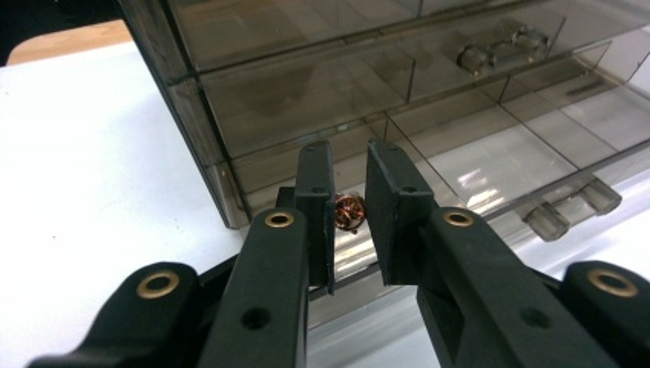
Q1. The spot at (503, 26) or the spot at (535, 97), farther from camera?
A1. The spot at (535, 97).

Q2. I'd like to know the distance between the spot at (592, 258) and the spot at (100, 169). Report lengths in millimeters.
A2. 224 millimetres.

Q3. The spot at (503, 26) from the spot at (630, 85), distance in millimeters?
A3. 123 millimetres.

